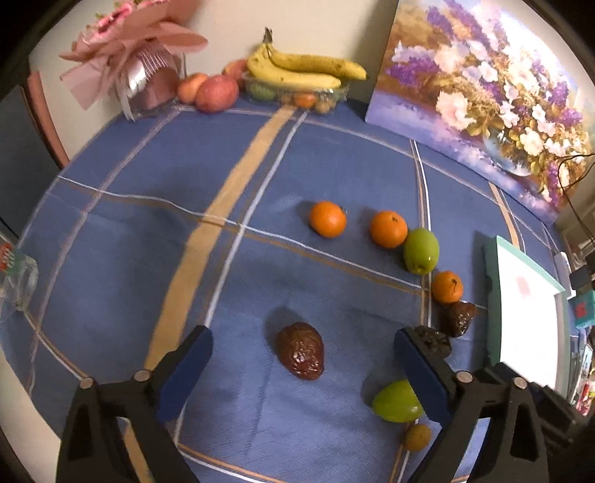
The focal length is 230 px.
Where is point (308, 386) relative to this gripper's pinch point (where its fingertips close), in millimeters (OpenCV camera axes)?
(6, 62, 27)

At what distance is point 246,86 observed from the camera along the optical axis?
0.982 ft

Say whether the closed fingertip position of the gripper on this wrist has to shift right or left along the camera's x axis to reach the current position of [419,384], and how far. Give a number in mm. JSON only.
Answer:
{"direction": "right", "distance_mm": 51}

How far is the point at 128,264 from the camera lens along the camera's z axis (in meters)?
0.179

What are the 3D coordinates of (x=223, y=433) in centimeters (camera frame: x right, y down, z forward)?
(-6.0, 13.3, 13.1)

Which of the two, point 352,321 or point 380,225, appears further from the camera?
point 380,225

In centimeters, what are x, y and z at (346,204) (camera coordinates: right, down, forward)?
(5.0, -6.2, 24.0)

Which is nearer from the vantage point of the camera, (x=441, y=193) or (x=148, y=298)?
(x=148, y=298)

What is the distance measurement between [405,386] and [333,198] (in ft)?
0.645

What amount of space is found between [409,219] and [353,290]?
0.119 metres

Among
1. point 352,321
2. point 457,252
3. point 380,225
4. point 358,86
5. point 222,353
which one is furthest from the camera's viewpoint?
point 358,86

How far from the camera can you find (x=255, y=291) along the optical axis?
0.186 metres

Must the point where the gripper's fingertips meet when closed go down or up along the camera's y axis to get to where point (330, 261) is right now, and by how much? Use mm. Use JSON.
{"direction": "up", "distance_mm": 34}

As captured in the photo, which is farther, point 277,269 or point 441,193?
point 441,193

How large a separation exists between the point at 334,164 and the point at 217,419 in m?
0.297

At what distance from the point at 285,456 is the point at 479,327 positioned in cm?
23.8

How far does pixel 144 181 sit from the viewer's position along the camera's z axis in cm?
22.6

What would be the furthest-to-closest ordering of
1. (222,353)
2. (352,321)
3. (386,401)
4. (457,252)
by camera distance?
(457,252) → (352,321) → (222,353) → (386,401)

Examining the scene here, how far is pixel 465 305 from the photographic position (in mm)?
177

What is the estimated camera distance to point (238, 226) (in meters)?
0.212

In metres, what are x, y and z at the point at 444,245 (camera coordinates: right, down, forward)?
(0.173, -0.019, 0.235)

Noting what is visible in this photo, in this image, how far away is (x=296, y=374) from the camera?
0.149 m

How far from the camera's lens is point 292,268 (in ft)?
0.656

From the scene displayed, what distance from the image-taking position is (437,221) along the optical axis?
24.9cm

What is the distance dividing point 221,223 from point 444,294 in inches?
8.96

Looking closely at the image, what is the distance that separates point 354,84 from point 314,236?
1.234ft

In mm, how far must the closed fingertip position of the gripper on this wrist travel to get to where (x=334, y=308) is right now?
65
